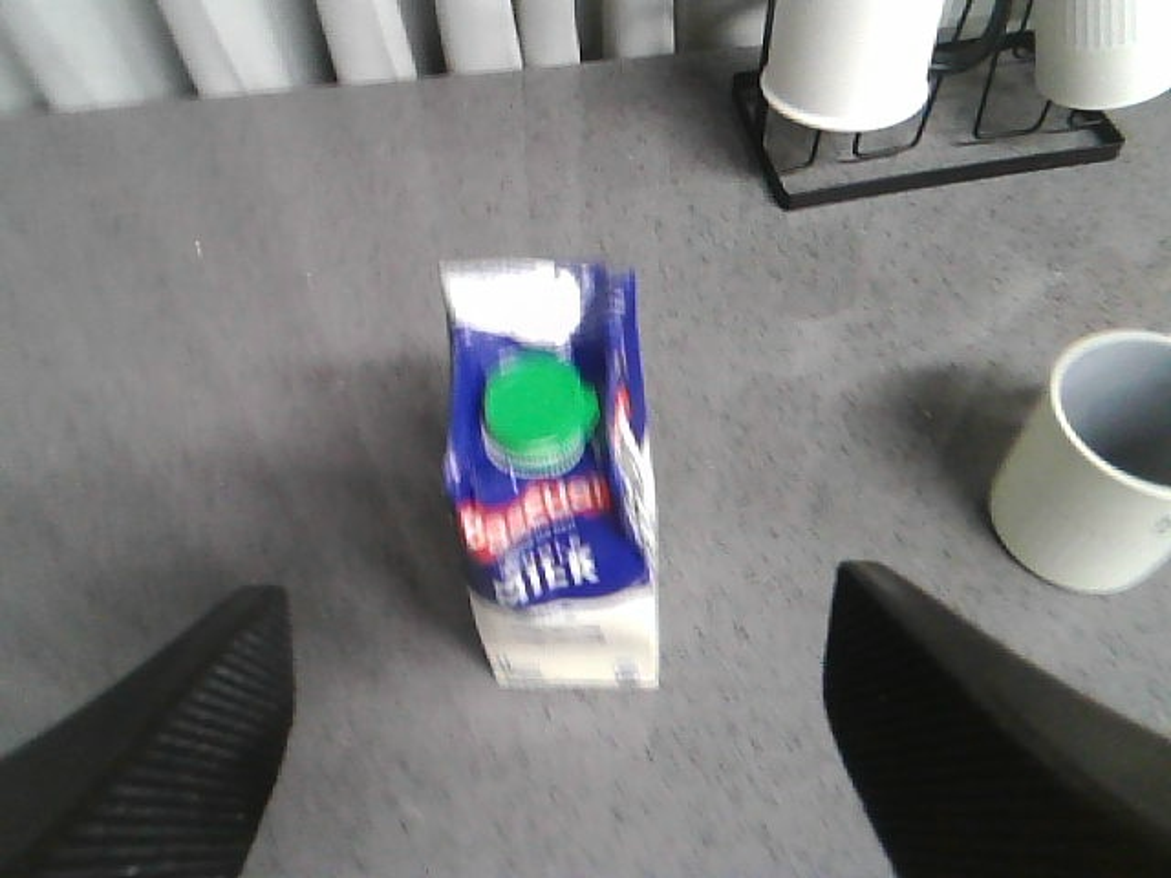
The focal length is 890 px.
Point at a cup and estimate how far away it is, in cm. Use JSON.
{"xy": [1080, 502], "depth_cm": 37.8}
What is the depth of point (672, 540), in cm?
45.3
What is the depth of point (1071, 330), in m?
0.517
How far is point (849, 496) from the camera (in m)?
0.463
